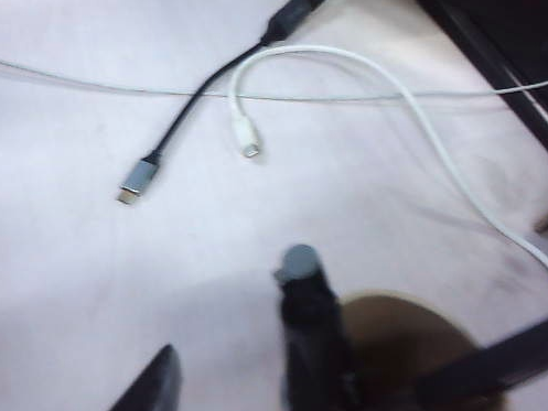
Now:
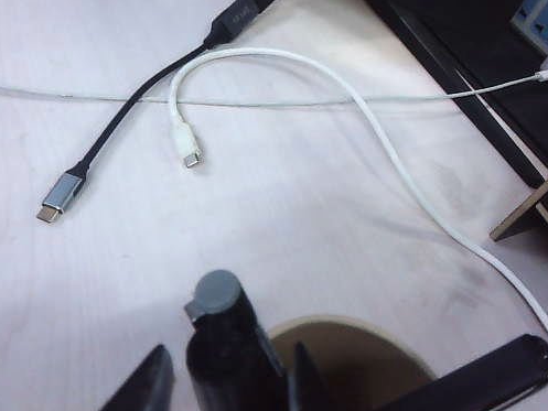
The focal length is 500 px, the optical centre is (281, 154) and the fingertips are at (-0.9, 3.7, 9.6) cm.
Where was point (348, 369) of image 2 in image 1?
[401, 341]
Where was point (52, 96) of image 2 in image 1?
[126, 90]
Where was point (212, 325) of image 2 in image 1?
[298, 288]
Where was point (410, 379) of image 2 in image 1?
[456, 349]
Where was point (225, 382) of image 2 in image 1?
[313, 332]
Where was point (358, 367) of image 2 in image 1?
[410, 339]
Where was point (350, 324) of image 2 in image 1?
[405, 299]
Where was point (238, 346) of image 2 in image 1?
[322, 304]
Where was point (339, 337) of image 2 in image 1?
[394, 311]
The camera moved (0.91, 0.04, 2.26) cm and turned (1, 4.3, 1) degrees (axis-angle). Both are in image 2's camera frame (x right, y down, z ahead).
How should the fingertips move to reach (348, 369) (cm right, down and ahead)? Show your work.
Same point in image 1: (401, 341)
Lens distortion: small
Corrected for the turn = (401, 341) rotated by (-1, -4.3, -1) degrees = (366, 346)
Parallax in y = 346 - 369 = -23 px
Pixels from centre = 346 - 154 = 192 px
Depth = (focal length * move down - pixels from centre * move ahead) / parallax = (500 * 0.04 - 192 * 2.26) / (-23) = (20 - 433.92) / (-23) = -413.92 / (-23) = 18.0 cm
Right of the camera = (x - centre x) * depth / focal length = (348 - 281) * 18.0 / 500 = 2.4 cm
Down from the camera = (y - centre y) * depth / focal length = (369 - 154) * 18.0 / 500 = 7.7 cm
From the fingertips = (right, down, depth) - fingertips = (2.4, 7.7, 18.0) - (-0.9, 3.7, 9.6) = (3.3, 4.0, 8.4) cm
Is that point where the fingertips would close? no
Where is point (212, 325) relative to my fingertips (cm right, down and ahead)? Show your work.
Same point in image 1: (298, 288)
Lens distortion: small
Corrected for the turn = (298, 288) rotated by (-1, -4.3, -1) degrees = (263, 297)
Parallax in x = 263 - 212 = 51 px
Pixels from centre = 263 - 281 = -18 px
Depth = (focal length * move right - pixels from centre * move ahead) / parallax = (500 * 0.91 - (-18) * 2.26) / 51 = (455 - (-40.68)) / 51 = 495.68 / 51 = 9.7 cm
Right of the camera = (x - centre x) * depth / focal length = (212 - 281) * 9.7 / 500 = -1.3 cm
Down from the camera = (y - centre y) * depth / focal length = (325 - 154) * 9.7 / 500 = 3.3 cm
From the fingertips = (right, down, depth) - fingertips = (-1.3, 3.3, 9.7) - (-0.9, 3.7, 9.6) = (-0.4, -0.4, 0.1) cm
Is that point where the fingertips would close? yes
